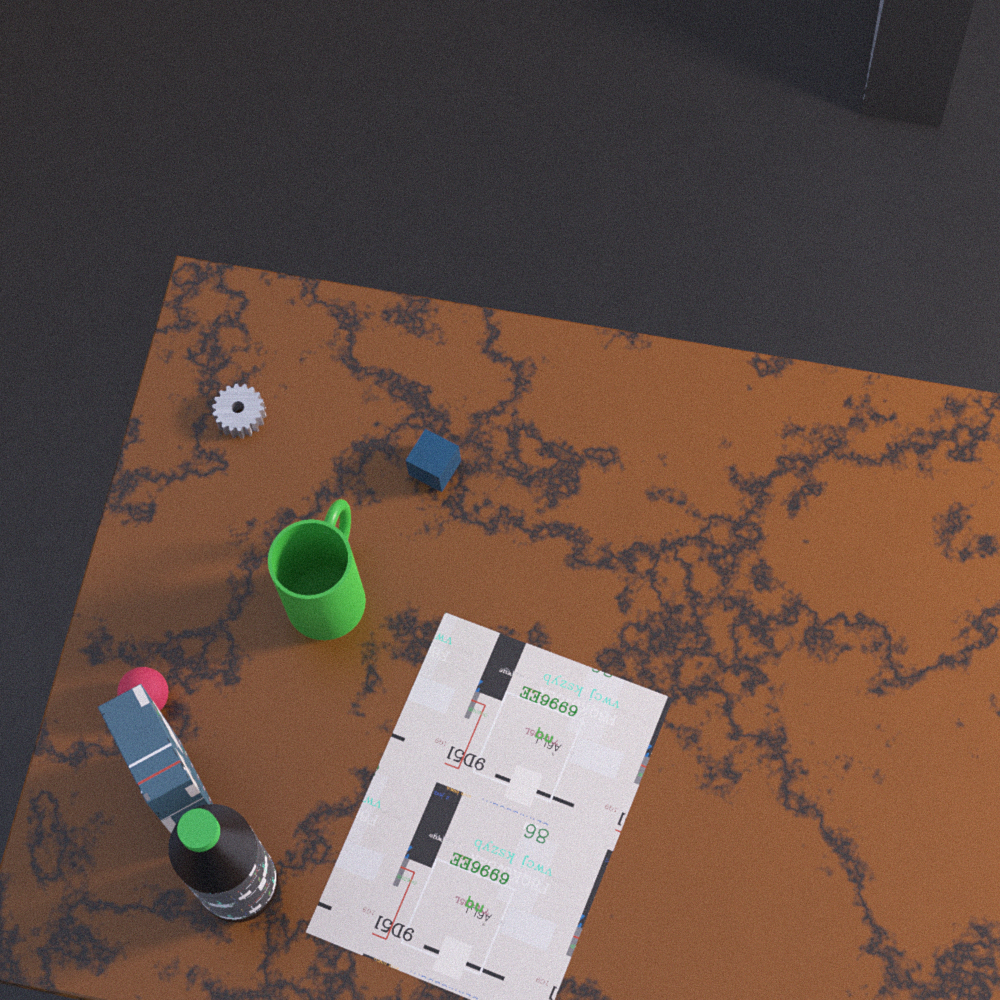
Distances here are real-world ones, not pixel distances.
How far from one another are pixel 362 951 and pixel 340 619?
27.6cm

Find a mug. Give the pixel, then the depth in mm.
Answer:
(315, 571), 1942 mm

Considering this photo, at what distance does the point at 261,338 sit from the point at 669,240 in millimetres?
1119

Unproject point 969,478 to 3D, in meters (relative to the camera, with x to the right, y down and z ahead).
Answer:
(0.411, -0.019, 1.951)

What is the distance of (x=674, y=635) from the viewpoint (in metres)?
1.91

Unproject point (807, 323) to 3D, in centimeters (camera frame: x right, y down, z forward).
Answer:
(41.1, -23.6, 298.1)

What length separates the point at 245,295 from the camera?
6.717 feet

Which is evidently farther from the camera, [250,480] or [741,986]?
[250,480]

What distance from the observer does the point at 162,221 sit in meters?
3.08

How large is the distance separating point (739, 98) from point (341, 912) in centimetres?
162.8

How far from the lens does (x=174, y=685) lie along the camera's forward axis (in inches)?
75.38

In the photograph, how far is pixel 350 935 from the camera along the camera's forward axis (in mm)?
1830

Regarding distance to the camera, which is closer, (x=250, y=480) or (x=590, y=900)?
(x=590, y=900)

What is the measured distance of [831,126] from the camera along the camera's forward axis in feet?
10.13

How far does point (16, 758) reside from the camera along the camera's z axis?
9.222ft

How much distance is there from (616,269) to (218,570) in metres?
1.21

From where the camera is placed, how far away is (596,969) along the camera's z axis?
181.1 cm
